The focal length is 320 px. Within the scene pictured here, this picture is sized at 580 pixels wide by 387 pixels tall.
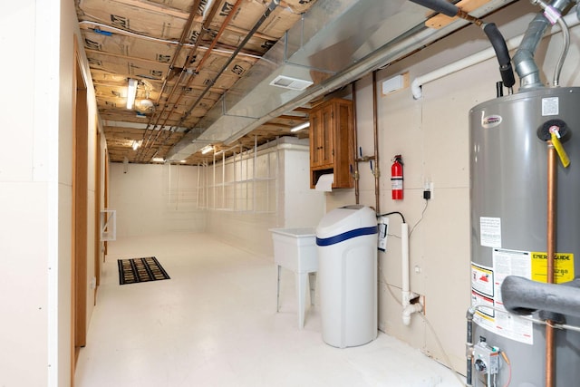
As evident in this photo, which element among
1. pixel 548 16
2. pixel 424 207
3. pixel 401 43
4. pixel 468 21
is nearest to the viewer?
pixel 548 16

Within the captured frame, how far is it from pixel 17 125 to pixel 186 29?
1368 millimetres

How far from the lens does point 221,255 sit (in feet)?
22.7

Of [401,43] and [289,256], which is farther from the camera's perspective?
[289,256]

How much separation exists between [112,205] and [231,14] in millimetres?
9849

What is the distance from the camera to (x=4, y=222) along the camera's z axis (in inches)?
56.4

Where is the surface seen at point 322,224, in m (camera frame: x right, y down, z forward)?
(0.27, 0.26, 2.73)

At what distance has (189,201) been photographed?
1126cm

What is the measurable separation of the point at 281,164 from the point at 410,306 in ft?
14.2

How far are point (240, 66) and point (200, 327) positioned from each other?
255cm

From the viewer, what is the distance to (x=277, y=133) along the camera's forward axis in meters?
6.28

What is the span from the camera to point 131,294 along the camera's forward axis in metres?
4.15

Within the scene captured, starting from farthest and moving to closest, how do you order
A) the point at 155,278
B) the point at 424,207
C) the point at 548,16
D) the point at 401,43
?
1. the point at 155,278
2. the point at 424,207
3. the point at 401,43
4. the point at 548,16

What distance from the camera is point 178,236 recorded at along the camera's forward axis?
10.2 meters

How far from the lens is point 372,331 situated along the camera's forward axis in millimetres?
2740

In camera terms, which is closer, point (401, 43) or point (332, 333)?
point (401, 43)

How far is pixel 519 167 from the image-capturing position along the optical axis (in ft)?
4.24

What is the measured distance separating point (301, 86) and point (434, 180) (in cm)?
131

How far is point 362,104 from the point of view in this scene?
10.3 feet

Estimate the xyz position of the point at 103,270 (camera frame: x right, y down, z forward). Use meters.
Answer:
(-3.13, 1.30, 5.42)

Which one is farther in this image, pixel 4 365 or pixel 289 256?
pixel 289 256

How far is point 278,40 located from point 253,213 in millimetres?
5058

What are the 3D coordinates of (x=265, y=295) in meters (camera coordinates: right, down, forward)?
(-0.30, 1.29, 4.06)
